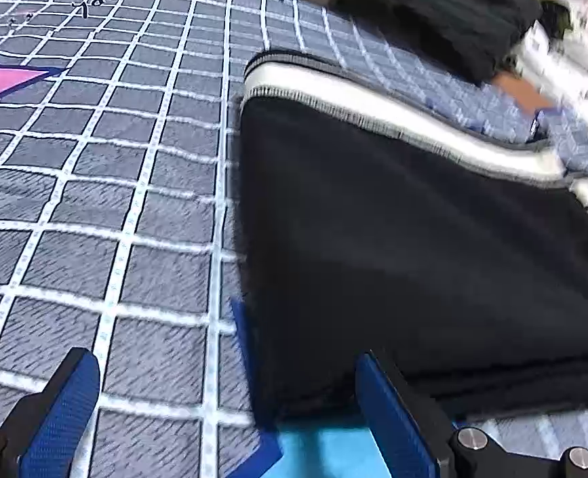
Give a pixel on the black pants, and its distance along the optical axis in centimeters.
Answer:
<424, 249>, 19.0 cm
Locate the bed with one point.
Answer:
<32, 215>
